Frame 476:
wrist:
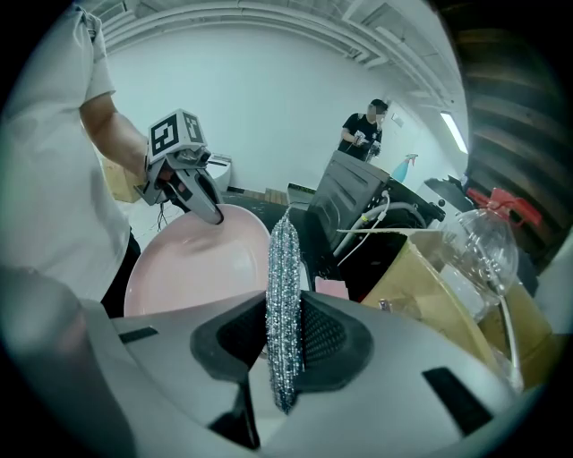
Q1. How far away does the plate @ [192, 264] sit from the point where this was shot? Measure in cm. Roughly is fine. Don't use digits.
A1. nineteen centimetres

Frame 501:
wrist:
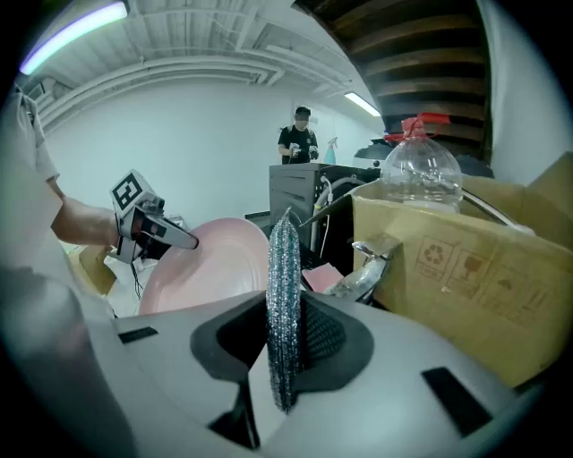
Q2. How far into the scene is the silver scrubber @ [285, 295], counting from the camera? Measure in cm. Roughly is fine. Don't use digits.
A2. eight centimetres

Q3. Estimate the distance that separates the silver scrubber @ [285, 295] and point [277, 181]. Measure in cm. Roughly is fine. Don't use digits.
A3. eighty-four centimetres

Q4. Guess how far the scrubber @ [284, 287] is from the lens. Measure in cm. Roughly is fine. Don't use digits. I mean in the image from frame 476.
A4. eight centimetres

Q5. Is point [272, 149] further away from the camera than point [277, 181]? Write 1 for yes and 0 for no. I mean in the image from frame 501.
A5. 1

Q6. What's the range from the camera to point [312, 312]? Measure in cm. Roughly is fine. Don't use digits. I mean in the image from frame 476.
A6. eight centimetres

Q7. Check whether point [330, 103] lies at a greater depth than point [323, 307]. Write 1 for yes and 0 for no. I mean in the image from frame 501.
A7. 1

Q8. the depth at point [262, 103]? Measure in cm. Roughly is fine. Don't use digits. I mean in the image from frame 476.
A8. one hundred forty-two centimetres

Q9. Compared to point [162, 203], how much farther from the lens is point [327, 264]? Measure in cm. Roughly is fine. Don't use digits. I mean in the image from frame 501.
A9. seventeen centimetres

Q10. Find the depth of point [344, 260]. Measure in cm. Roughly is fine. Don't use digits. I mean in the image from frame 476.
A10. sixty-one centimetres

